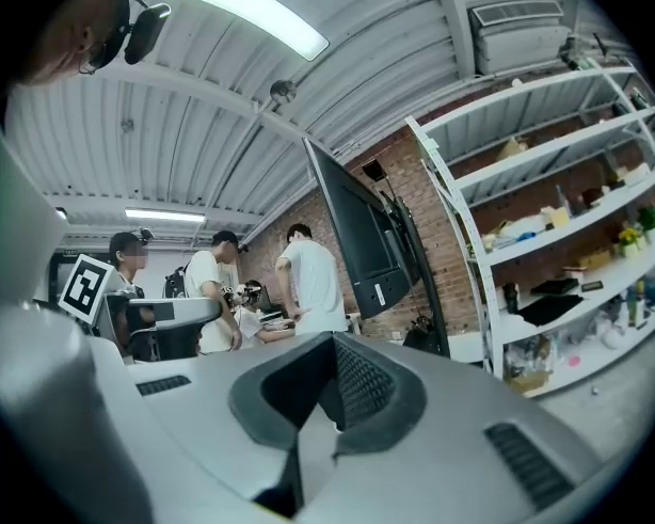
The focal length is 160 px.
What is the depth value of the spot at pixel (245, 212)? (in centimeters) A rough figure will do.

305

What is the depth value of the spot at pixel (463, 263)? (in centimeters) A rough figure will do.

113

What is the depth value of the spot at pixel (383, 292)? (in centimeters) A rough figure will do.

47

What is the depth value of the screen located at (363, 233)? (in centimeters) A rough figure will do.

56

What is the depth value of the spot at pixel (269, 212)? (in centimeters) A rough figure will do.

286

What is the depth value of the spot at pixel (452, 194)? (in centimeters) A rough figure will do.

67

